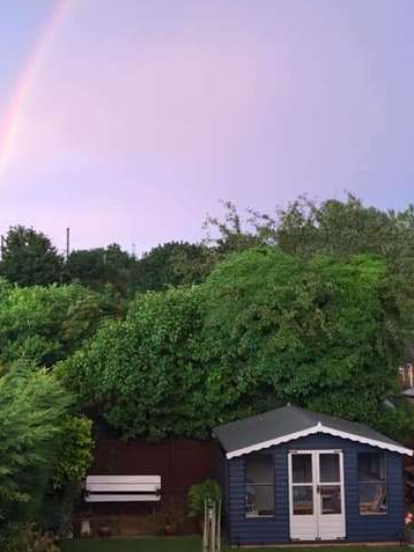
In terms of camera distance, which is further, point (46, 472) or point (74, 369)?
point (74, 369)

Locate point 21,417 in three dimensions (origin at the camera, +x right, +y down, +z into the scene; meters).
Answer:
(-2.58, 1.96, 9.93)

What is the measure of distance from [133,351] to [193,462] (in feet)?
12.0

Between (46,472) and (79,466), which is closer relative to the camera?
(46,472)

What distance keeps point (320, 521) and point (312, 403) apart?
438 centimetres

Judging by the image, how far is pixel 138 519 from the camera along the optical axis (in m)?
20.2

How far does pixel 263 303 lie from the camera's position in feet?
69.7

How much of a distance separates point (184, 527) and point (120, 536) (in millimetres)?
1631

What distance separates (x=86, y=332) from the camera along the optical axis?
85.7 ft

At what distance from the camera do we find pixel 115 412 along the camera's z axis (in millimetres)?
20976

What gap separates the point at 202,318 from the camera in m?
22.2

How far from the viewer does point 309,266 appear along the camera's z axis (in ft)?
72.3

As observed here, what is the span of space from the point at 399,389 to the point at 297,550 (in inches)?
296

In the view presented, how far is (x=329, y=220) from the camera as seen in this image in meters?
41.5

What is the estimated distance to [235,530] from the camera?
17.3 metres

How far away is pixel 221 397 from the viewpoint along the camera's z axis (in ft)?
70.2

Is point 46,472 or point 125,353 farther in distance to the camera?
point 125,353

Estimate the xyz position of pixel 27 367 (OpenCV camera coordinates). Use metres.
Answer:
(-4.33, 2.20, 17.18)

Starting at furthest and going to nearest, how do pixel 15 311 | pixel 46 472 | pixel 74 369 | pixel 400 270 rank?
pixel 400 270, pixel 15 311, pixel 74 369, pixel 46 472

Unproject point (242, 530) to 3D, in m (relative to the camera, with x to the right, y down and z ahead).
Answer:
(0.82, 5.99, 17.29)

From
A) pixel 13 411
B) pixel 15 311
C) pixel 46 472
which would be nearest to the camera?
pixel 13 411

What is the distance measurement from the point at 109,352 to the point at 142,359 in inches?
40.9

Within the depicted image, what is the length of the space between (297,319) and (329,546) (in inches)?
249
